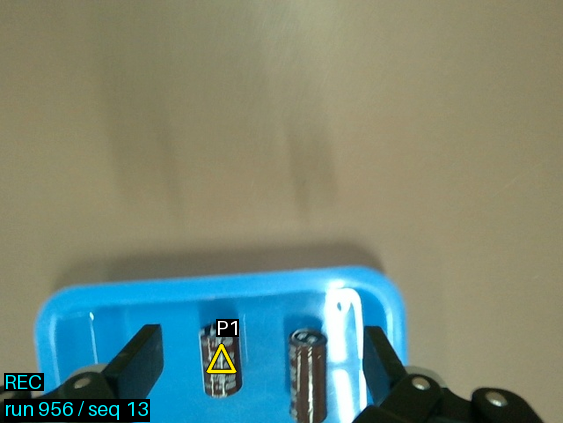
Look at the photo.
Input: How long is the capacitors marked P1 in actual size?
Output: Roughly 5.2 centimeters
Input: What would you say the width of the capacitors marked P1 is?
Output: Roughly 2.8 centimeters
